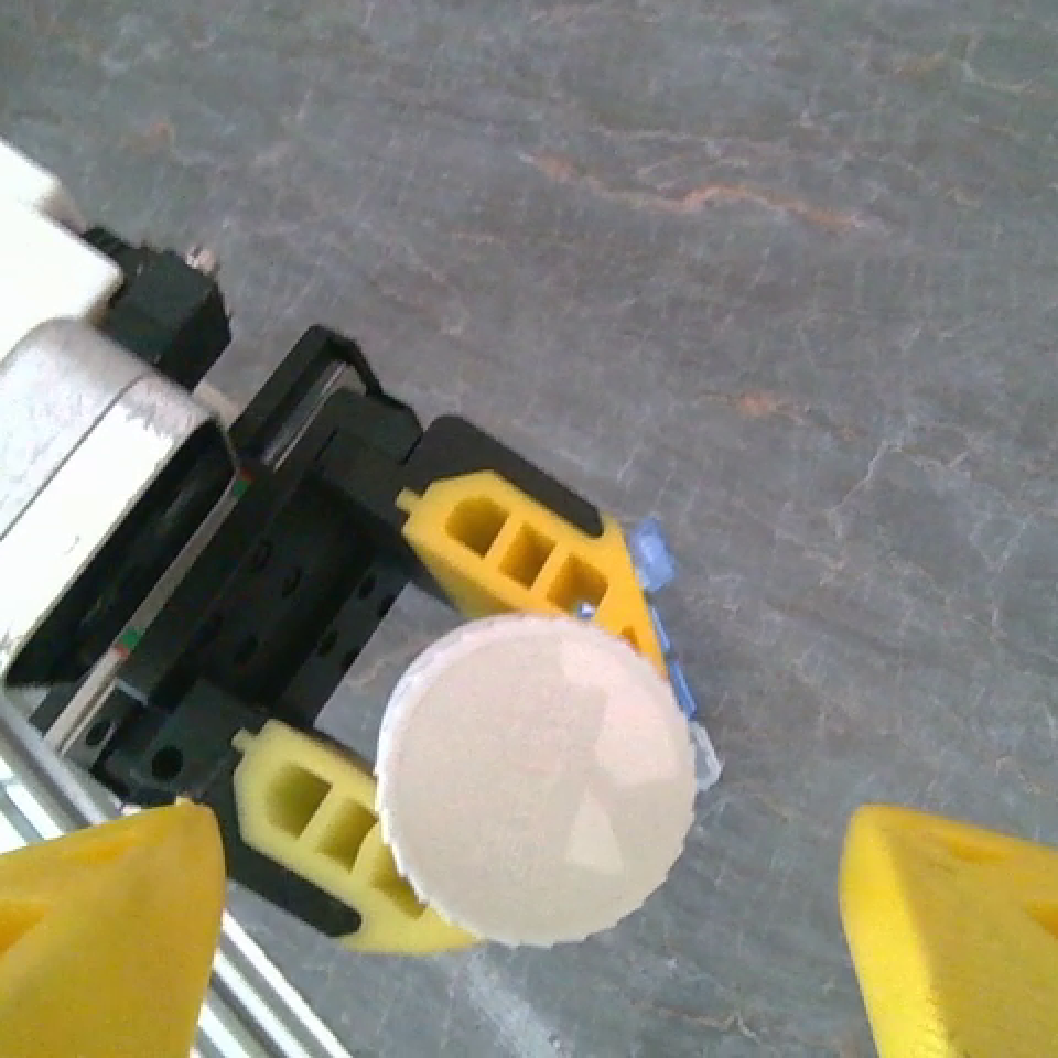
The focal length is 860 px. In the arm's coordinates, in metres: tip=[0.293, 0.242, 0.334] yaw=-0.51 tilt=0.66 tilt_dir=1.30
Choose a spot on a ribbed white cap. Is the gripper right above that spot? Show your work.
Ribbed white cap: at (536, 776)
Going straight down, the gripper lands at: (549, 828)
Offset right in the image ≈ -0.001 m
Offset up in the image ≈ 0.006 m
Image right, in the arm's axes = (cos(yaw), sin(yaw)) = (cos(-0.51), sin(-0.51)) = (0.873, -0.488)
Image up, in the arm's axes = (-sin(yaw), cos(yaw)) = (0.488, 0.873)
Move = offset right × image right + offset up × image up = -0.001 × (0.873, -0.488) + 0.006 × (0.488, 0.873) = (0.002, 0.006) m
Target = tip + move = (0.293, 0.242) + (0.002, 0.006) = (0.295, 0.248) m
Distance to move = √(0.002² + 0.006²) = 0.006 m
Lined up (within 0.02 m)? 0.006 < 0.02, so yes
